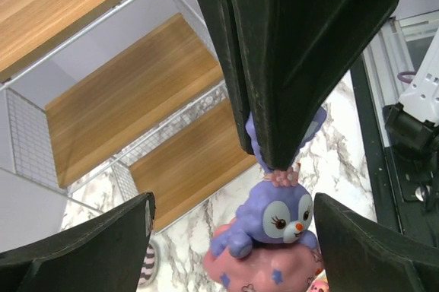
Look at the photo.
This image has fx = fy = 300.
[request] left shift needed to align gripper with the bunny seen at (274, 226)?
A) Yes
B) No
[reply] B
